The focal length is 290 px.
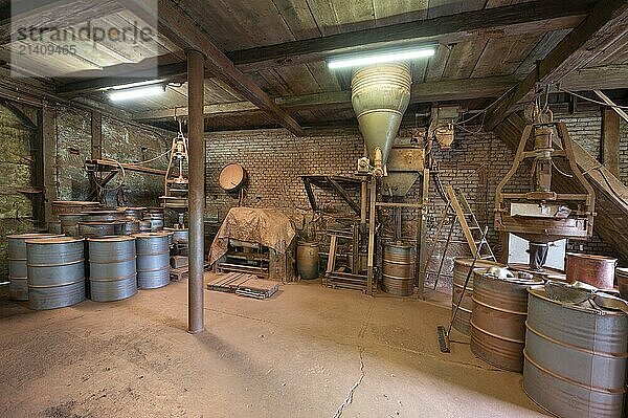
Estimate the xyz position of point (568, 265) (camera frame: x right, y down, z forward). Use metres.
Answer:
(2.49, 0.55, 2.85)

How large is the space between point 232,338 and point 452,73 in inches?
178

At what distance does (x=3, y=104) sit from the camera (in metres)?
4.68

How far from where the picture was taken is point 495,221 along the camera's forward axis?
8.96 feet

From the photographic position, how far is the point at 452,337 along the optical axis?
11.1 ft

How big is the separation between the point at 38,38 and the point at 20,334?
11.4 ft

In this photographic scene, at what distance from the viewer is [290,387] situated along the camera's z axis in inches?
94.4

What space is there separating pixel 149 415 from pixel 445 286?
17.0ft

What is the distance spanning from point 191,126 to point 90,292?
3.01 metres

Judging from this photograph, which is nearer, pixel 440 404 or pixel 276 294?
pixel 440 404

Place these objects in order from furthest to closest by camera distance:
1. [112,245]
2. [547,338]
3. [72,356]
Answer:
[112,245] → [72,356] → [547,338]

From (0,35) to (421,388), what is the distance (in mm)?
5516

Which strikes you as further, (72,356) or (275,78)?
(275,78)

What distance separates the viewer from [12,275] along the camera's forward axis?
4.10 meters

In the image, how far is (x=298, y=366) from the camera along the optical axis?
2707 millimetres

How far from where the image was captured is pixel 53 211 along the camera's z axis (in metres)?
4.93

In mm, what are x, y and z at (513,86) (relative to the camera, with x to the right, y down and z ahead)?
(2823, -1734, 4121)

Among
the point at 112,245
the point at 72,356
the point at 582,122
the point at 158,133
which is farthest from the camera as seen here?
the point at 158,133

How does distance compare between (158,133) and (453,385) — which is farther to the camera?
(158,133)

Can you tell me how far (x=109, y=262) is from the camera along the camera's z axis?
4.20 m

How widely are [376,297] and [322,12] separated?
4.04 metres

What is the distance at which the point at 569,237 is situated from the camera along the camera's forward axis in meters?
2.36

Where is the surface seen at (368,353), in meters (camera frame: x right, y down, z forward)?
(0.56, 1.47, 2.96)
